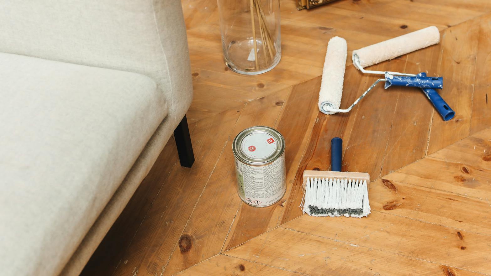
To grasp the metal paint can lid at 258,145, the gripper must open about 10 centimetres.
To grasp the paint can at 259,165, the gripper must open about 9 centimetres.
Relative to the camera, the metal paint can lid at 258,145 sits at a depth of 153 centimetres.
From the look of it, the white roller sleeve at 397,46 is 192 centimetres from the camera.
The scene depth at the wooden brush head at 335,175 is 156 centimetres.
Along its longest axis, the paint can at 259,165 measures 15 centimetres.
In real life, the white roller sleeve at 397,46 is about 21 centimetres long.
In camera coordinates, the paint can at 259,165 has a depth of 150 centimetres.
